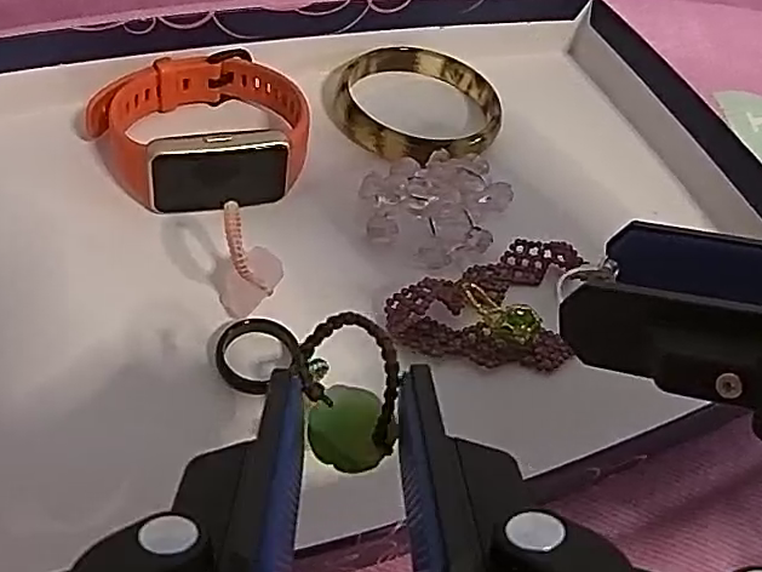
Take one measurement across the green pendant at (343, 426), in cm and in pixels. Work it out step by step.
Real size ≈ 1.5 cm
Edges: (341, 386), (347, 472)
Size in the image = sqrt((347 - 341)^2 + (472 - 386)^2) = 86 px
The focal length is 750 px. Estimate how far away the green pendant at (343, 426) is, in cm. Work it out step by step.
Distance from the camera = focal length * real size / size in the image = 750 * 1.5 / 86 = 13.1 cm
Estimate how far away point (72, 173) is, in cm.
22.9
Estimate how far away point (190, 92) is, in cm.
25.7
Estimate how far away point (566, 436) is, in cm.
18.7
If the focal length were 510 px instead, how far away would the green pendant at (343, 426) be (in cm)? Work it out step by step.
Distance from the camera = focal length * real size / size in the image = 510 * 1.5 / 86 = 8.9 cm
